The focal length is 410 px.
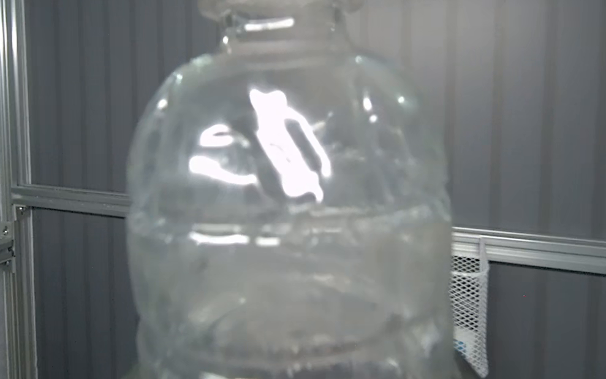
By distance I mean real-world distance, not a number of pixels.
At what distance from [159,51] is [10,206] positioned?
0.41 m

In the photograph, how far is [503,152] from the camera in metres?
0.52

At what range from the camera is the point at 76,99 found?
0.72m

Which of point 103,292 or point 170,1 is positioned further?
point 103,292

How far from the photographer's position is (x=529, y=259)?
0.52 m

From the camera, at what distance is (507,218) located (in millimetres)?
531

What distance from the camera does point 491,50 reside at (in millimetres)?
495

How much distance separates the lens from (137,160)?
0.08 meters

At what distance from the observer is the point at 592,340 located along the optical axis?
52.8cm

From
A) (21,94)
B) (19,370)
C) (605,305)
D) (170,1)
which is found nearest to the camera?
(605,305)

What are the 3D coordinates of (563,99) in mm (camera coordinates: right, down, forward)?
(311, -103, 482)

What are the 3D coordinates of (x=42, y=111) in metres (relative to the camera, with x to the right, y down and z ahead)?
(-0.482, -0.139, 0.753)

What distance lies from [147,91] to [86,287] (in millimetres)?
364

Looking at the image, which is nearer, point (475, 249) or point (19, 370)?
point (475, 249)

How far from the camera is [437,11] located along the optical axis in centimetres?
50.5

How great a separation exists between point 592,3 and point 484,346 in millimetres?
382

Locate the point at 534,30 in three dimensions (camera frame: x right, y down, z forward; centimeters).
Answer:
(27.9, -18.0, 47.6)

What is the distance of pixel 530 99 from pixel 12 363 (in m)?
0.98

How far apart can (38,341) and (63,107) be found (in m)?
0.44

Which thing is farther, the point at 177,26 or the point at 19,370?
the point at 19,370

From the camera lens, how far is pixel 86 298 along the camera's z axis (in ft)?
2.60

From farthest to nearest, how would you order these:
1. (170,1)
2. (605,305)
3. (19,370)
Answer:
(19,370), (170,1), (605,305)

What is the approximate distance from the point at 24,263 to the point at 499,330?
2.704 ft
